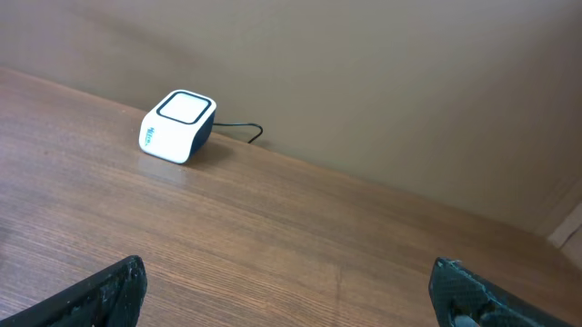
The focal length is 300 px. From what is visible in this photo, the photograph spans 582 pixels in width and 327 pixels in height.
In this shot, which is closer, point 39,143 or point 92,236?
point 92,236

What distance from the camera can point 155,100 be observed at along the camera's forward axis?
646 mm

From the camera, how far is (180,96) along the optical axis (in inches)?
20.79

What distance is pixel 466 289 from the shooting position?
76 mm

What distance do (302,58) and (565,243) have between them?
2.213ft

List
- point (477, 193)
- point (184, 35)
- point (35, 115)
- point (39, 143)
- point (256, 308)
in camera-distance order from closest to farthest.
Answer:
point (256, 308) → point (39, 143) → point (35, 115) → point (184, 35) → point (477, 193)

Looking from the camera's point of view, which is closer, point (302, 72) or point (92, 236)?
point (92, 236)

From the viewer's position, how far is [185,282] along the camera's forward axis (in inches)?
11.64

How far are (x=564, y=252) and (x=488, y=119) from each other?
1.060ft

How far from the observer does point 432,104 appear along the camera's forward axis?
57.2 centimetres

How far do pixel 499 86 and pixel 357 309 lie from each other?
0.491 metres

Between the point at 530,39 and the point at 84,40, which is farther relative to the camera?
the point at 84,40

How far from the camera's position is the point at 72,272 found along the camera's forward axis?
27.1 cm

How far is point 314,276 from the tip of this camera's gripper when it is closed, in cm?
27.7

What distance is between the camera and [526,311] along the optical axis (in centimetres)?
6.1

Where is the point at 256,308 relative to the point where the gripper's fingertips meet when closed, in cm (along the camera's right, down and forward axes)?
(-3.1, 11.0, 19.8)

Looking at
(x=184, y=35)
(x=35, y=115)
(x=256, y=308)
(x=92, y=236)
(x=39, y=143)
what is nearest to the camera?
(x=256, y=308)

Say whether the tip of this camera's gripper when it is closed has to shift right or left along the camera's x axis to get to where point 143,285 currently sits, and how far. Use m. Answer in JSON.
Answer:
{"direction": "left", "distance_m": 0.046}

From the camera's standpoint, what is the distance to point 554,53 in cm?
51.3

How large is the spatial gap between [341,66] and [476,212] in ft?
1.437

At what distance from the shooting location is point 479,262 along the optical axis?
0.480m

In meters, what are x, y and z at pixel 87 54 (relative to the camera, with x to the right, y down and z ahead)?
(-0.429, -0.231, 0.625)

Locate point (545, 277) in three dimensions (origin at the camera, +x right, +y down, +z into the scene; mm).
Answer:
(436, 195, 496)

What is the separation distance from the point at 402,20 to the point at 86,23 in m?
0.622

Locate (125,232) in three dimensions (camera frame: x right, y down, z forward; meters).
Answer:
(-0.183, 0.079, 0.329)

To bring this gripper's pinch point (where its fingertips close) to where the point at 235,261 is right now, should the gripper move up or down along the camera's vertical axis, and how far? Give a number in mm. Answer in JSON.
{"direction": "down", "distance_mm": 78}

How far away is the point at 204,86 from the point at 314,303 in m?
0.481
